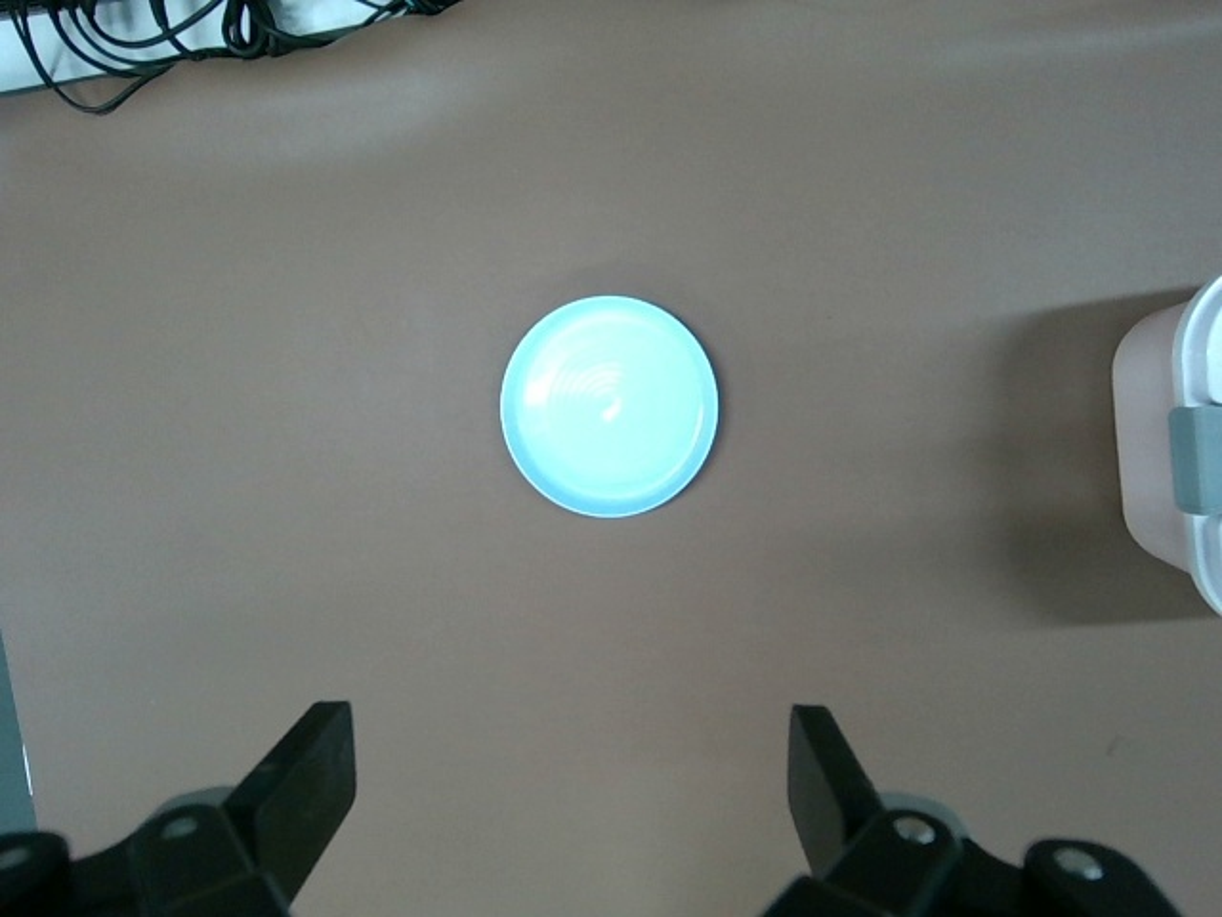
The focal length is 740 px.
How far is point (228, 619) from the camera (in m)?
0.713
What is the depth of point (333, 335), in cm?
67.3
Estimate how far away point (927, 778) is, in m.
0.626
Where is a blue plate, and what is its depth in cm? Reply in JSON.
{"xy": [608, 392], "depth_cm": 62.8}
